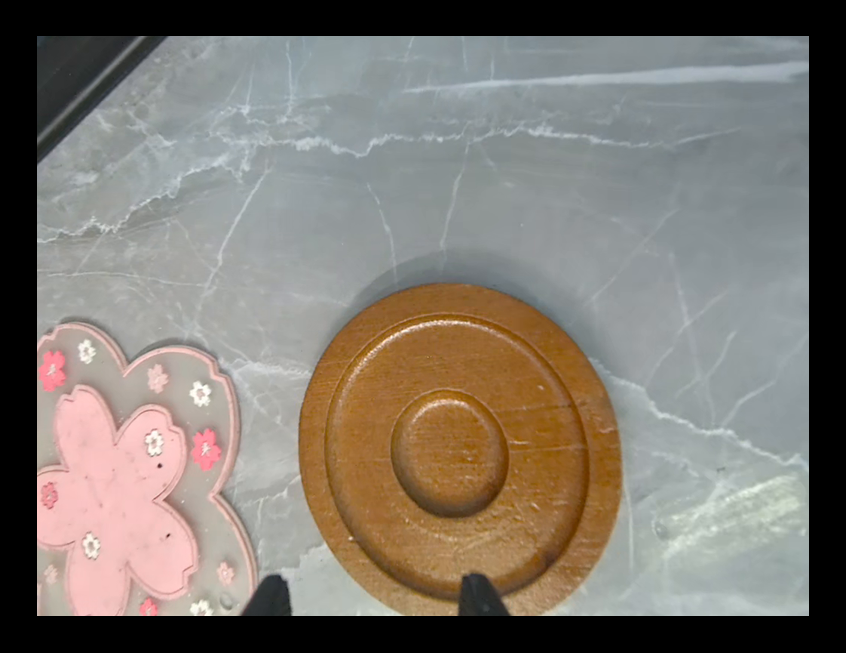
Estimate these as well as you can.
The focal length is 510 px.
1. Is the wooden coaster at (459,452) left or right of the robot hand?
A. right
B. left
A.
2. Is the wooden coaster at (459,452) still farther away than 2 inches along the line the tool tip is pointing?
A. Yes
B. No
A.
